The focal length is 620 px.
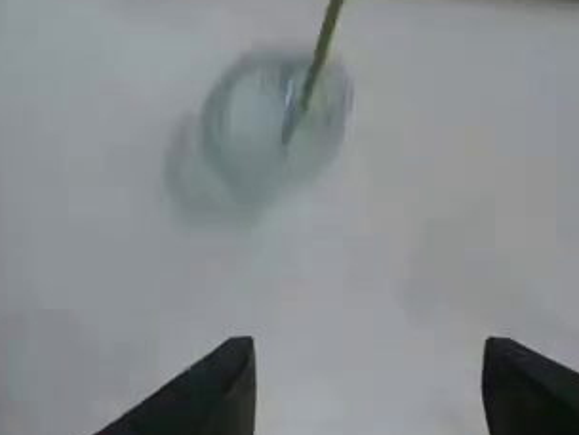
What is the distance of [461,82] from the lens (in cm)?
41.9

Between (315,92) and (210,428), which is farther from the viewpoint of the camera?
(315,92)

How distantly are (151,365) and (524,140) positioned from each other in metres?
0.294

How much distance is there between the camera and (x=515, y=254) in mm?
411

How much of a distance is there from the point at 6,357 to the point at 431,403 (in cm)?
23.9

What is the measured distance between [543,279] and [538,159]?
0.085 metres

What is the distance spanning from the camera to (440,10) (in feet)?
1.387

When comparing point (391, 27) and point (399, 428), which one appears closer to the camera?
point (399, 428)

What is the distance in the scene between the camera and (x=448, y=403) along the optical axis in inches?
14.70

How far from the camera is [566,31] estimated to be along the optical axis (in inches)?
18.27

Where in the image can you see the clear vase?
(258, 111)

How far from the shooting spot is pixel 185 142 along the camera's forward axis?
1.125 feet

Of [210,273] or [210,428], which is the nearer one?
[210,428]

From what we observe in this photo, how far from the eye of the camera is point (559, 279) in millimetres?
422

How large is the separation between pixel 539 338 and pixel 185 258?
0.246 meters

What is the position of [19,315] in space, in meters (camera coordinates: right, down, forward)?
(-0.130, 0.048, 0.299)

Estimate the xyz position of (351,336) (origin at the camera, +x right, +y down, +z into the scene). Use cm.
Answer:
(3.7, 7.0, 35.8)

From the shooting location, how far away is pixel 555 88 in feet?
1.478
